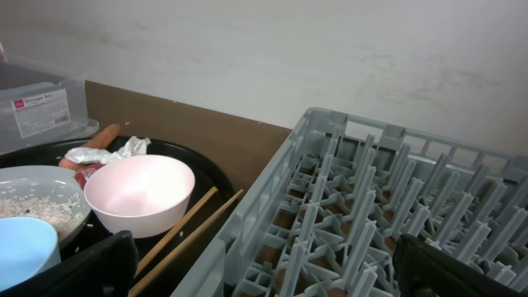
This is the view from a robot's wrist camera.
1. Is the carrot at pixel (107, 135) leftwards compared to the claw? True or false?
true
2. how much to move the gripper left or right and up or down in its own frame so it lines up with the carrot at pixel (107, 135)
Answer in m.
Shift 0.257m to the left and 0.094m down.
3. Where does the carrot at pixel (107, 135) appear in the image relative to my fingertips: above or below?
In the image, the carrot at pixel (107, 135) is above the fingertips.
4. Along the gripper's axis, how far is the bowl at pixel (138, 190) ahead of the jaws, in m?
0.232m.
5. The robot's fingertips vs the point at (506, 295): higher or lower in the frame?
In the frame, the robot's fingertips appear higher than the point at (506, 295).
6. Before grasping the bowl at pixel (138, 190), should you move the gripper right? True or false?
false
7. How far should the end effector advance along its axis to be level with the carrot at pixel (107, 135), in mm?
335mm along the approach axis.
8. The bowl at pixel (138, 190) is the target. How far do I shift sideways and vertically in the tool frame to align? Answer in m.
You'd move 0.169m to the left and 0.132m down.
